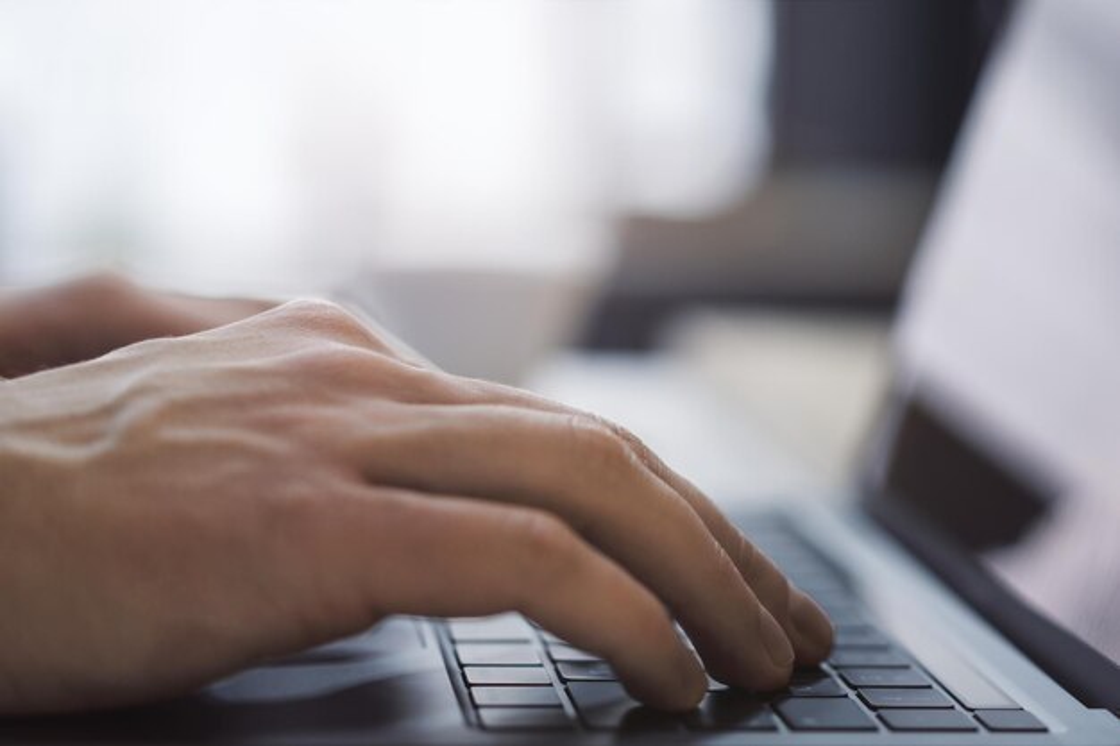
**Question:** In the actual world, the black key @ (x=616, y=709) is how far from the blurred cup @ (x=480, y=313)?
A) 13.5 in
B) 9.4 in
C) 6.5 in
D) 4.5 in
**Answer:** A

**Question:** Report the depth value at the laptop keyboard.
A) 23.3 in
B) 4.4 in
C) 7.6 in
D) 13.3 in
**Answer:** D

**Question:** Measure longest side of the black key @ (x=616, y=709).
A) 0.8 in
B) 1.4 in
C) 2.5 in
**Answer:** A

